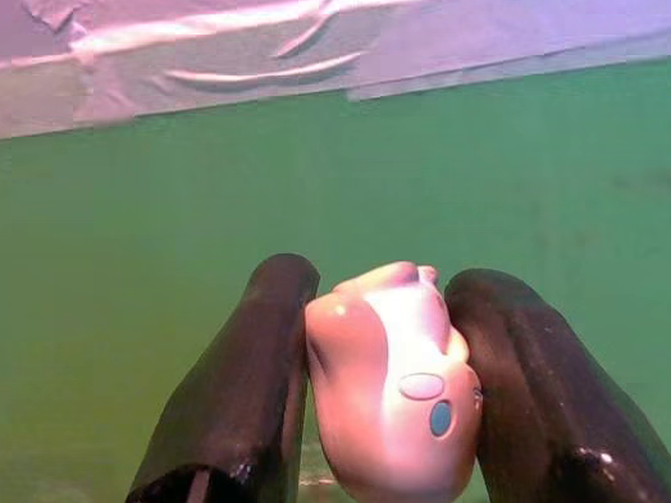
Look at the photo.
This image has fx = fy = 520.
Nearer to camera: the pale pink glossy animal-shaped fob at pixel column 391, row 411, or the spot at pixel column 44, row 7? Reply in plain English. Closer: the pale pink glossy animal-shaped fob at pixel column 391, row 411
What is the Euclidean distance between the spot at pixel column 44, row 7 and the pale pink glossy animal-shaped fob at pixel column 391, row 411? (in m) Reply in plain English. My estimate is 0.157 m.
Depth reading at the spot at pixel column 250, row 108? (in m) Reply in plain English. Its depth is about 0.157 m.
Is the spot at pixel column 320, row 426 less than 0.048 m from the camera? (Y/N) N
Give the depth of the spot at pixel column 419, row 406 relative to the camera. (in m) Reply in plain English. It's about 0.070 m away.
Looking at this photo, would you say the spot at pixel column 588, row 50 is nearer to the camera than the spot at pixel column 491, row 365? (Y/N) N
